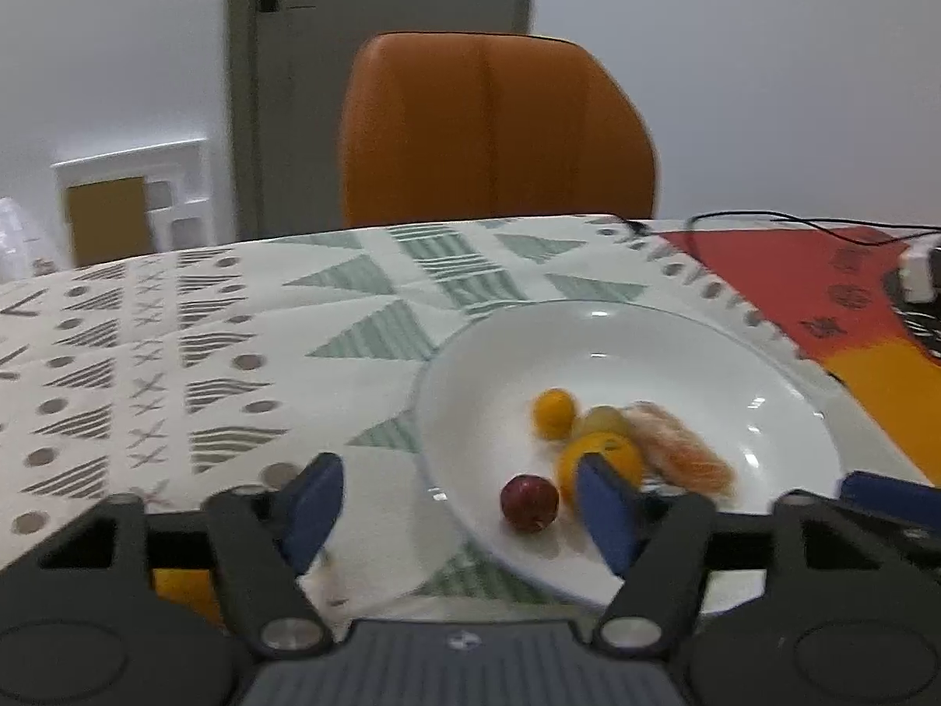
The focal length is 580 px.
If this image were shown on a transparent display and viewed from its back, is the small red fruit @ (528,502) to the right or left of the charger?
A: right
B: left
A
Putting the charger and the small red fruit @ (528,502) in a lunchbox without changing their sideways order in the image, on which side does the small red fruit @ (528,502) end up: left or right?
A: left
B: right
A
